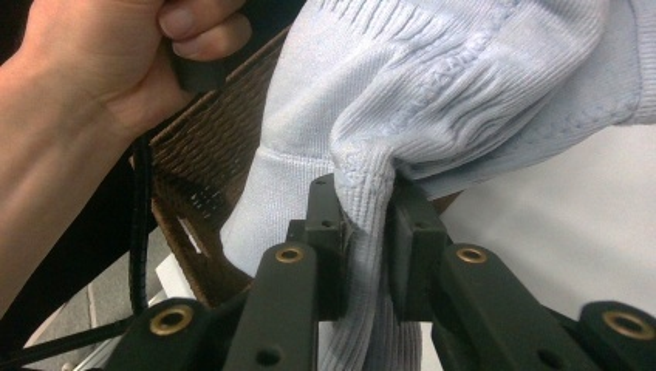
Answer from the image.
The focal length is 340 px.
| closest between the spot at (389, 306) and the spot at (559, 257) | spot at (389, 306) |
| the spot at (285, 274) range from camera (centimeters) | 6.6 |
| measured distance the spot at (109, 299) to the spot at (630, 245) (centimeters) | 164.7 |
| the spot at (559, 257) ↔ the spot at (389, 306) distance (centimeters) | 23.3 |
| farthest of the spot at (347, 113) and the spot at (109, 299) | spot at (109, 299) |
| the spot at (62, 308) camera distance (centimeters) | 142.7 |
